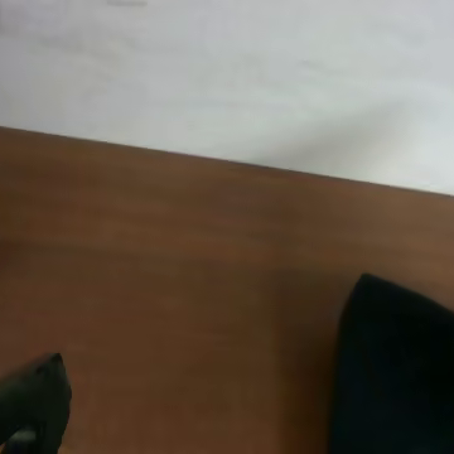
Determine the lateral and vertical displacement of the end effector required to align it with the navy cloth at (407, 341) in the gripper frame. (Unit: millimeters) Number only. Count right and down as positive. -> [134, 201]
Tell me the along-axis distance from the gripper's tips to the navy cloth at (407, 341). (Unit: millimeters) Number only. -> 237
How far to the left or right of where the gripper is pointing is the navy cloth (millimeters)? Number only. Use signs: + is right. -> 134
